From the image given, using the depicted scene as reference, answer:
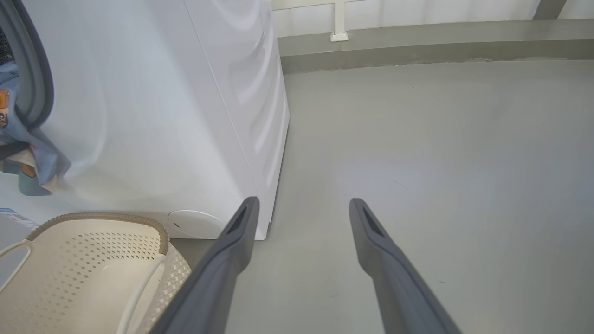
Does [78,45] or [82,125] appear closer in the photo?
[78,45]

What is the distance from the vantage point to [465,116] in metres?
0.581

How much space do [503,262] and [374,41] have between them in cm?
79.4

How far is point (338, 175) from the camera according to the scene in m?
0.502

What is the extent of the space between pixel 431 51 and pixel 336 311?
2.839ft

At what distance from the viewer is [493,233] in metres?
0.360

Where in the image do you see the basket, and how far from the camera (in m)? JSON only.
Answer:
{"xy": [98, 217], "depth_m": 0.363}

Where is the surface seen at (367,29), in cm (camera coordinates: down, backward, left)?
(-55.9, -92.1, -29.4)

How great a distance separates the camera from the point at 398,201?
1.419 feet

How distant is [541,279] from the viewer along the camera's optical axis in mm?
300

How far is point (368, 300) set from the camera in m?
0.321

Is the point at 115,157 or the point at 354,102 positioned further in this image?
the point at 354,102

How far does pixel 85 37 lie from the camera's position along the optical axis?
172 millimetres

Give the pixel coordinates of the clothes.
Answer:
(28, 139)

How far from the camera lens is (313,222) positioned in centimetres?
42.5

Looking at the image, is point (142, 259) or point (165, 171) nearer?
point (165, 171)

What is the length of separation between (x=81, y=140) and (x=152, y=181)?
9.7cm

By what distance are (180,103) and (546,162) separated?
66.4cm

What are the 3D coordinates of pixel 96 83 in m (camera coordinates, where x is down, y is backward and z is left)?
(-0.077, -0.204, 0.187)

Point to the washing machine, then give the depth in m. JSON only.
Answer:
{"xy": [162, 116], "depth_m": 0.219}
